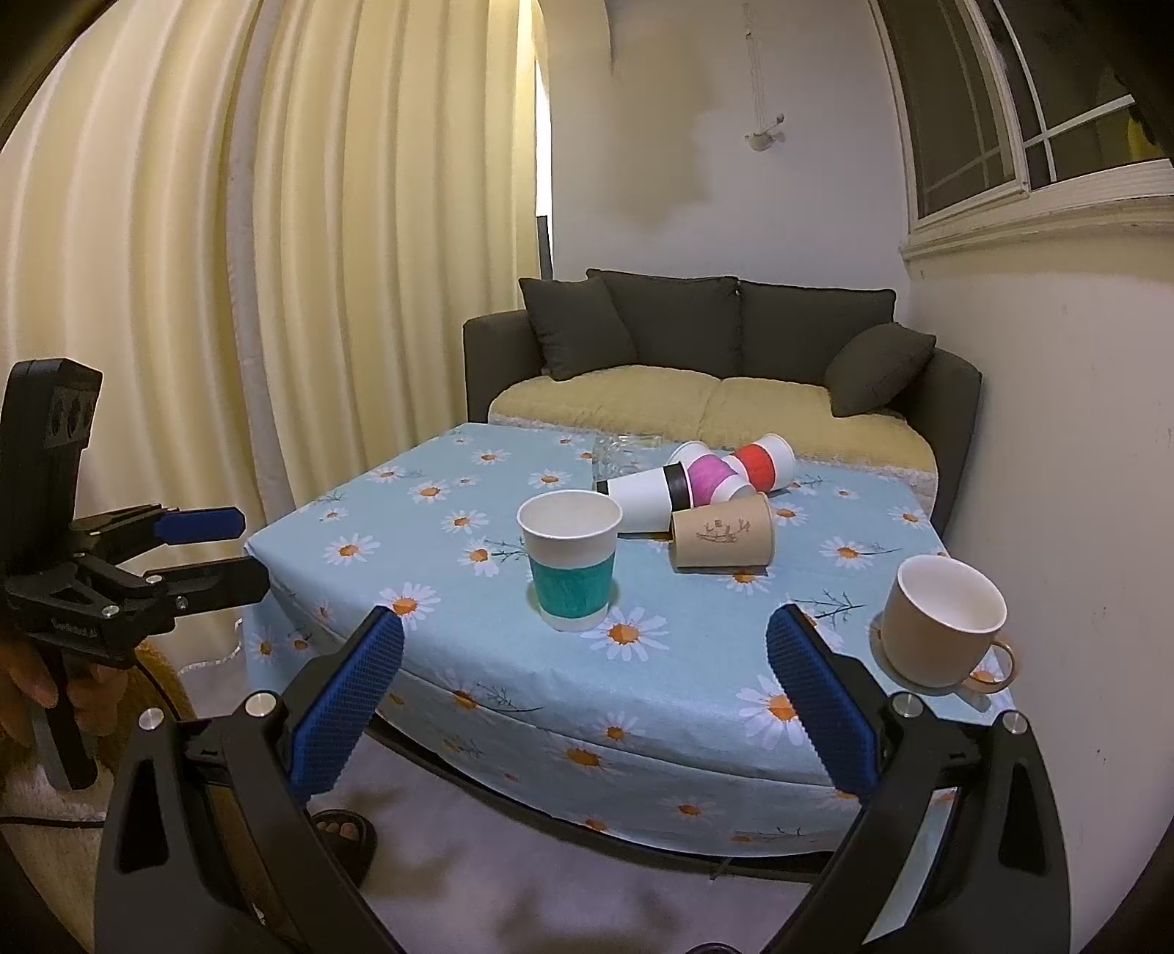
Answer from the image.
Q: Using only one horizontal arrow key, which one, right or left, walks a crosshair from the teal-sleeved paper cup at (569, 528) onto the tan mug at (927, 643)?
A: right
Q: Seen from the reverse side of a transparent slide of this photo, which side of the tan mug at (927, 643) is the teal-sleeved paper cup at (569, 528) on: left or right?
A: right
